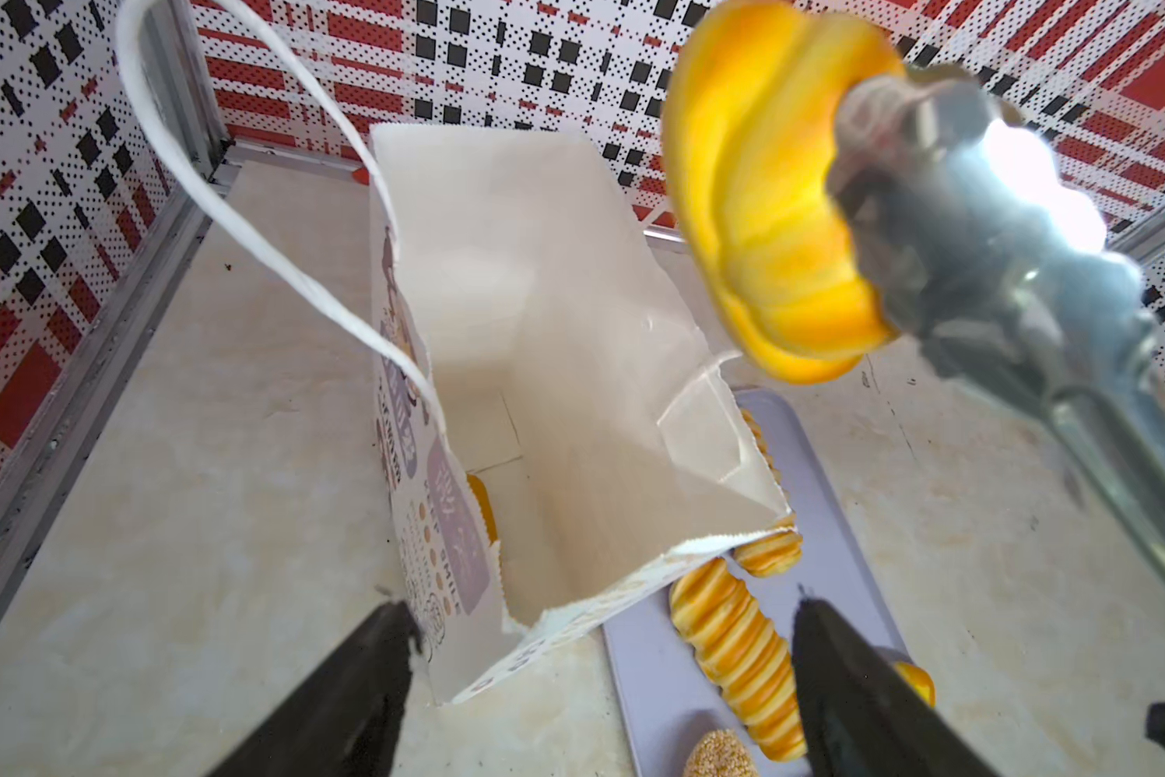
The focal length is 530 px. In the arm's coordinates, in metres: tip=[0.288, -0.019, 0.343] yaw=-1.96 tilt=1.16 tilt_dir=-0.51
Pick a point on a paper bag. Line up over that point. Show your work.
Paper bag: pixel (469, 281)
Spot straight below the gripper: (450, 747)
Gap right in the picture ≈ -0.039 m, after correcting for the viewing angle (in raw pixels, the point is right of the landing spot)
Gap up in the picture ≈ 0.224 m
Picture right, in the arm's axes = (cos(yaw), sin(yaw)) = (cos(-1.96), sin(-1.96)) = (-0.379, -0.925)
Picture up, in the arm's axes = (-sin(yaw), cos(yaw)) = (0.925, -0.379)
Move = gap right × picture right + gap up × picture up = -0.039 × (-0.379, -0.925) + 0.224 × (0.925, -0.379) = (0.222, -0.049) m
New position = tip + move = (0.288, -0.019) + (0.222, -0.049) = (0.510, -0.068) m
Distance to move = √(0.222² + (-0.049)²) = 0.227 m
Already lined up (within 0.02 m)? 0.227 ≥ 0.02, so no
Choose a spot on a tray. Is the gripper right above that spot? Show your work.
Tray: pixel (671, 702)
Spot straight below the gripper: (450, 747)
Gap right in the picture ≈ 0.159 m
Gap up in the picture ≈ 0.026 m
Picture right, in the arm's axes = (cos(yaw), sin(yaw)) = (cos(-1.96), sin(-1.96)) = (-0.379, -0.925)
Picture up, in the arm's axes = (-sin(yaw), cos(yaw)) = (0.925, -0.379)
Move = gap right × picture right + gap up × picture up = 0.159 × (-0.379, -0.925) + 0.026 × (0.925, -0.379) = (-0.036, -0.157) m
New position = tip + move = (0.288, -0.019) + (-0.036, -0.157) = (0.252, -0.176) m
Distance to move = √((-0.036)² + (-0.157)²) = 0.161 m
Lined up (within 0.02 m)? 0.161 ≥ 0.02, so no
